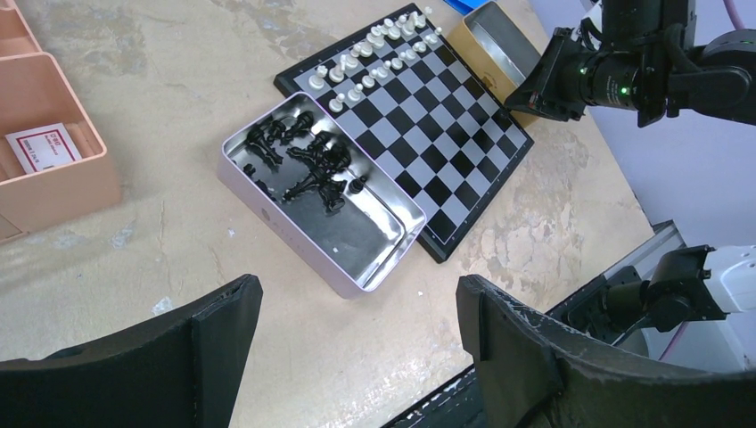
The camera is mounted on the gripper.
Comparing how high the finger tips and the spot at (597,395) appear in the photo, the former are higher.
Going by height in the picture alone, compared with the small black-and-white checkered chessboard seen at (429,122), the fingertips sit lower.
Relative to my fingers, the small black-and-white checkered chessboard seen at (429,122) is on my right.
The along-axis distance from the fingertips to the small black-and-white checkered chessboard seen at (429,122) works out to 34.9 centimetres.
